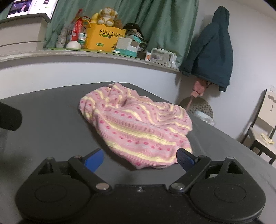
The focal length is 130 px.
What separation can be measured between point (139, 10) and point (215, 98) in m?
1.448

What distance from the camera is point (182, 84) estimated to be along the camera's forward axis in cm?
149.0

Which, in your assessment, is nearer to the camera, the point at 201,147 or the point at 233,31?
the point at 201,147

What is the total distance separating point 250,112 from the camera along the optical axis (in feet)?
3.740

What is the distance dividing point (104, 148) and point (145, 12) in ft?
5.309

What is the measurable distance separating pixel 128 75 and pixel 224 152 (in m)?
0.659

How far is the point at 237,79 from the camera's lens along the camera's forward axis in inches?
45.21

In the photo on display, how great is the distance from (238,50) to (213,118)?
37.22 inches

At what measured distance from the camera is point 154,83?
41.21 inches

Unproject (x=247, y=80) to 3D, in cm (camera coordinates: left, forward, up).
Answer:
(-125.8, 106.6, 47.0)

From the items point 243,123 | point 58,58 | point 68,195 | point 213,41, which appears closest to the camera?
point 68,195

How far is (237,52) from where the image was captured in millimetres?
1031

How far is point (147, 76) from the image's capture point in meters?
0.905

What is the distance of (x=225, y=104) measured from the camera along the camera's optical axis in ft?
4.378

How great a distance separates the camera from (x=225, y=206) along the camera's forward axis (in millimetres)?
37

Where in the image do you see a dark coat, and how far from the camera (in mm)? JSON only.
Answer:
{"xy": [212, 51], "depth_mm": 969}

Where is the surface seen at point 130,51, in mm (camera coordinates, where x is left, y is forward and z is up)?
(85, 978, 581)

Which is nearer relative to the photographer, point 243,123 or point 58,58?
point 58,58
